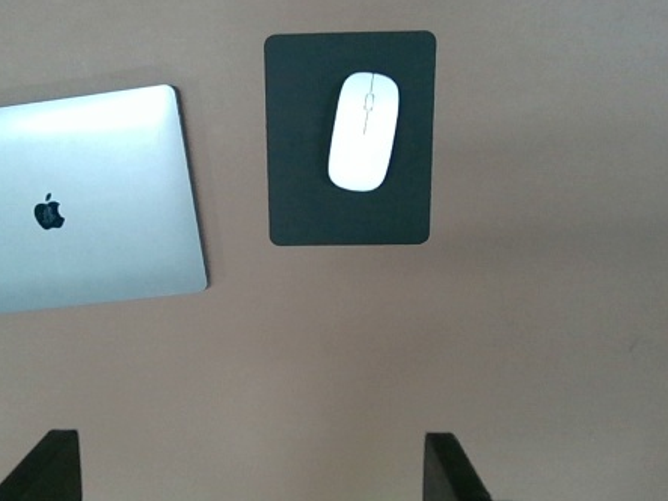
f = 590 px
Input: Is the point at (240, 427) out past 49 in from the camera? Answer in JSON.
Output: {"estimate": false}
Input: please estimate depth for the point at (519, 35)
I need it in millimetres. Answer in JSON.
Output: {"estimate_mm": 566}
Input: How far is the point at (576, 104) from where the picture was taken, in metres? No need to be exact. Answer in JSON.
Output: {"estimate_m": 0.59}
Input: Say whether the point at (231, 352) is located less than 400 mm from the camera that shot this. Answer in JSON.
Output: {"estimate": false}
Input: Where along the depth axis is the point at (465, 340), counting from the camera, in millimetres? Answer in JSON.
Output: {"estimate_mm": 647}
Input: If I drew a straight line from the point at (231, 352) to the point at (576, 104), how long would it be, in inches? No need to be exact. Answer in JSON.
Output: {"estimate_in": 17}
